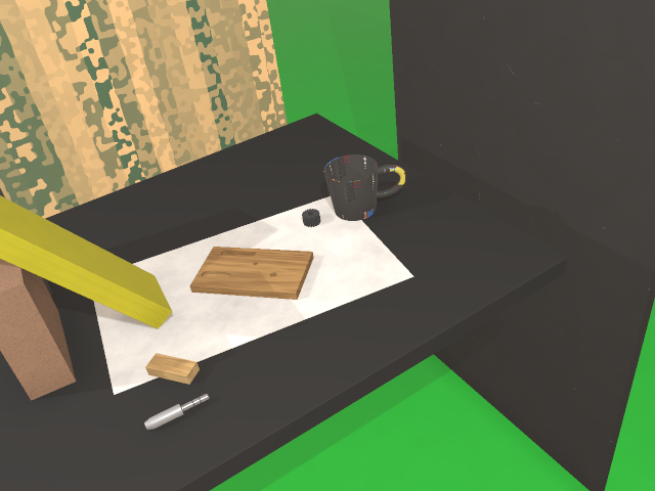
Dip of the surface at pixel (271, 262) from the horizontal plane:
0°
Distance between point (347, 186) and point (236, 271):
18.6 centimetres
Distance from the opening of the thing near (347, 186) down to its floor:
6.7 centimetres
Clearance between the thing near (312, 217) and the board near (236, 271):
6.7 centimetres
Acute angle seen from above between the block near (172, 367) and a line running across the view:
20°
